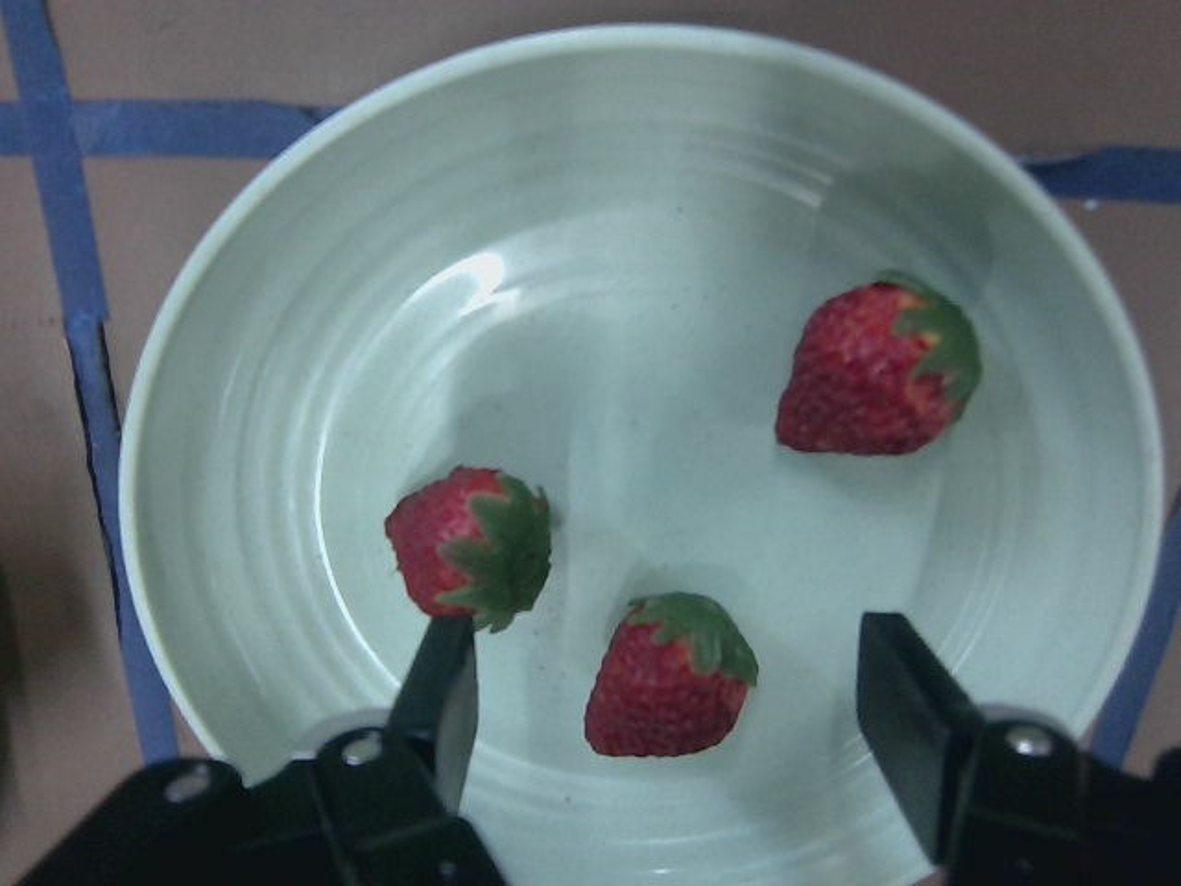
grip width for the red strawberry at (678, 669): 0.030 m
